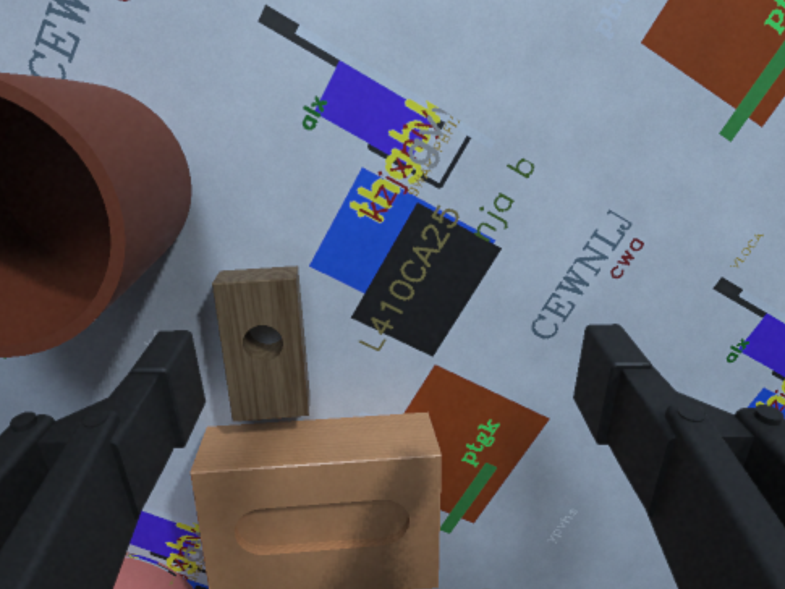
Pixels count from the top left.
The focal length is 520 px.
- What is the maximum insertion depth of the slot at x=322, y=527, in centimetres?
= 0.4
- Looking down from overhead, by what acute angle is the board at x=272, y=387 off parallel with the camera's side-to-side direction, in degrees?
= 88
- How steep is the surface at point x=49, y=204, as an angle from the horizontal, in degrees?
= 0
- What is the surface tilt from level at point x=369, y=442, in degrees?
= 90
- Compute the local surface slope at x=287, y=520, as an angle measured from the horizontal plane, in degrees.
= 0
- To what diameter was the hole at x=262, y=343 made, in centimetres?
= 1.6
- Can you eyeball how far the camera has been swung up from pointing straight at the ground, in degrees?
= 22
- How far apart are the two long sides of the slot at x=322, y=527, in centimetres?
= 2.5
